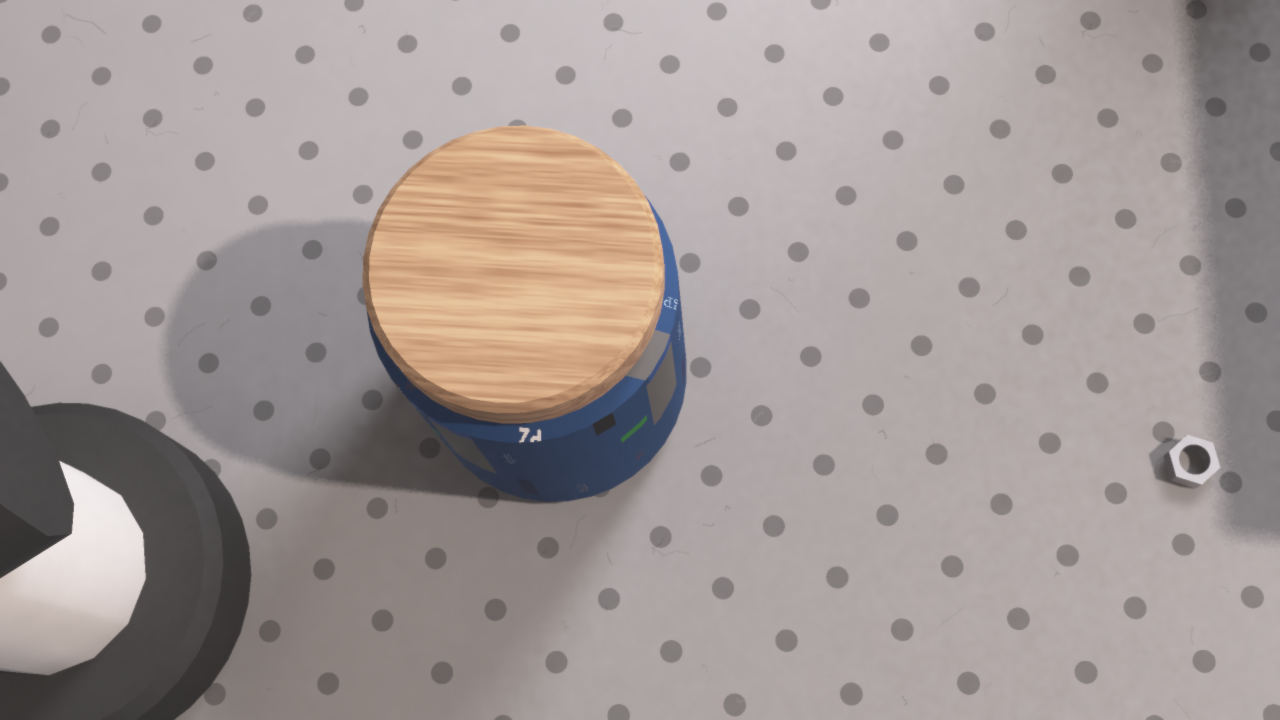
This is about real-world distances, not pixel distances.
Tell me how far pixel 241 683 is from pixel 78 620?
69 millimetres

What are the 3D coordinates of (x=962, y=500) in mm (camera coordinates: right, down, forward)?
(94, 41, 465)

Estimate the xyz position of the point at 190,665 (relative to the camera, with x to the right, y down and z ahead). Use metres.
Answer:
(-0.122, 0.083, 0.434)

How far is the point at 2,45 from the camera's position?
519 millimetres

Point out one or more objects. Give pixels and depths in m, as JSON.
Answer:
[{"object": "nut", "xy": [1205, 454], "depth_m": 0.461}]

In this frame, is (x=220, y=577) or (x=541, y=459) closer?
(x=541, y=459)

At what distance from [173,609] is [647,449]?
13.6 cm

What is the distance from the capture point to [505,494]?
473 mm

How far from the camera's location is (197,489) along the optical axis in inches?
17.48

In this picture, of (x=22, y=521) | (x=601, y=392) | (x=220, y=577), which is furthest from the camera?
(x=220, y=577)

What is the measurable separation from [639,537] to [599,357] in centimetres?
11.3

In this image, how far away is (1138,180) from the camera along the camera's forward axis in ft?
1.60

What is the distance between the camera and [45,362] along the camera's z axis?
0.49 metres

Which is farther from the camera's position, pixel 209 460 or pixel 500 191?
pixel 209 460

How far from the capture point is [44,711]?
1.406 feet

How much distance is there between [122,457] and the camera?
0.45 metres

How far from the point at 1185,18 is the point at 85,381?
0.36 meters

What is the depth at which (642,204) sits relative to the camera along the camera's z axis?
14.86 inches
